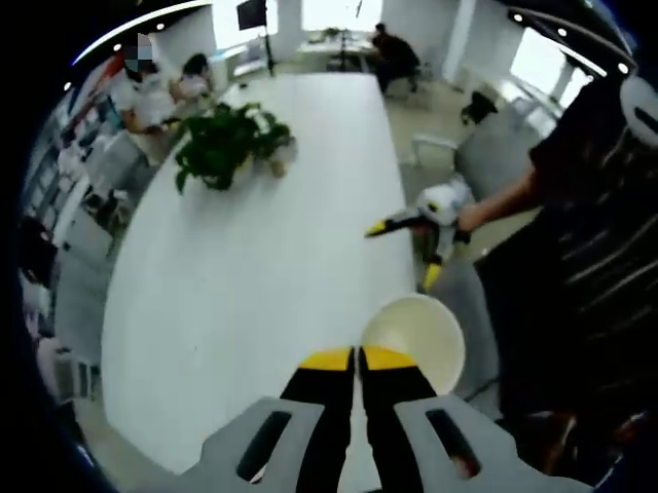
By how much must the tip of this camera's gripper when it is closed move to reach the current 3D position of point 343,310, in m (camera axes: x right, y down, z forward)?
(-0.016, 0.090, 0.395)

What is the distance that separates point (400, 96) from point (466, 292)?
3125 mm

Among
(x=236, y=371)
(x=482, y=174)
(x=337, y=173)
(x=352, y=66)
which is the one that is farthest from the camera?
(x=352, y=66)

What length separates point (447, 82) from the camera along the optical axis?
10.422 ft

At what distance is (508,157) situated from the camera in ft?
2.706

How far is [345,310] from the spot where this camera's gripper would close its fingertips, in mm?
406

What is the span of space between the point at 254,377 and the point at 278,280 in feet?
0.850

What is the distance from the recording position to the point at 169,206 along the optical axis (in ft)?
2.116

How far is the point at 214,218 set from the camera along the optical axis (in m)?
0.624

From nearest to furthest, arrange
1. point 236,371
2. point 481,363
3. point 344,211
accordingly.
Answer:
point 481,363 < point 236,371 < point 344,211

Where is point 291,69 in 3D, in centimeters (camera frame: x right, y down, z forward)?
(-110.2, -335.9, 283.8)

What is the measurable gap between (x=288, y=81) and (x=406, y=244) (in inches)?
59.10

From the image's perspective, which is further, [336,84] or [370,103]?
[336,84]

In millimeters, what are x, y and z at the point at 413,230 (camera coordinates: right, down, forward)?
(135, -48, 463)

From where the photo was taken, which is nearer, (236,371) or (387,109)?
(236,371)

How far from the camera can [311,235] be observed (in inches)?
23.95

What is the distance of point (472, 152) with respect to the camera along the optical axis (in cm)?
101.9

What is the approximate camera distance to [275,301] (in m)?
0.519

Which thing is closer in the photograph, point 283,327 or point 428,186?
point 283,327

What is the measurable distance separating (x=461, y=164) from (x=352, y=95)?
783mm

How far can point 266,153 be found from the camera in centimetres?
61.3

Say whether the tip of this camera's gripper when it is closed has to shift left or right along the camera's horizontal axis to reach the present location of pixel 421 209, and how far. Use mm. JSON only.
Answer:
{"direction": "right", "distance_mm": 136}

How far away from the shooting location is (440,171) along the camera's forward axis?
1.274 m

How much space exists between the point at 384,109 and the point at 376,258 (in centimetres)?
88.3

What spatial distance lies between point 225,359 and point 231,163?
544mm

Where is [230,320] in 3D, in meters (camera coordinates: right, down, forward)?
(-0.313, 0.176, 0.486)

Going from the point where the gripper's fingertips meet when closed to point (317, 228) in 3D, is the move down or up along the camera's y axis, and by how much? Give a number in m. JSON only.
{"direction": "up", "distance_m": 0.120}
